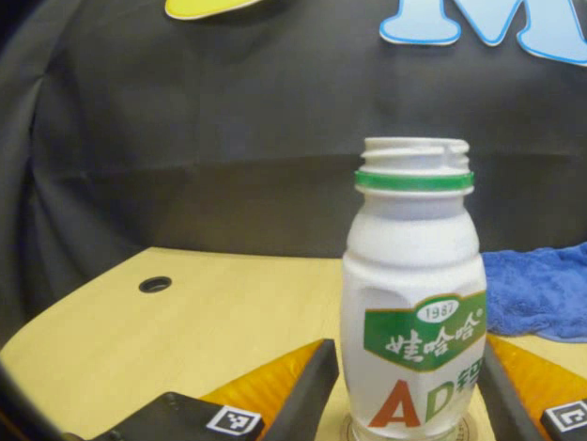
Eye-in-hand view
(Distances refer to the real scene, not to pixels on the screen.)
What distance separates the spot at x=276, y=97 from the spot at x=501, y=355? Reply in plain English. Roughly 46.0 centimeters in a straight line.
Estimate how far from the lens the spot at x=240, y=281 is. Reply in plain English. 46.3 centimeters.
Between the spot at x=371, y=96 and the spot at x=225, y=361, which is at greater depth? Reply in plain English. The spot at x=371, y=96 lies farther out.
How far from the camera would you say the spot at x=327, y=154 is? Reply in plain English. The depth is 44.3 centimeters.
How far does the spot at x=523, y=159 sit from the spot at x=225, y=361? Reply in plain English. Roughly 51.2 centimeters.
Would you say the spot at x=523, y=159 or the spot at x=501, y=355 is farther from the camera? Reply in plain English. It's the spot at x=523, y=159.
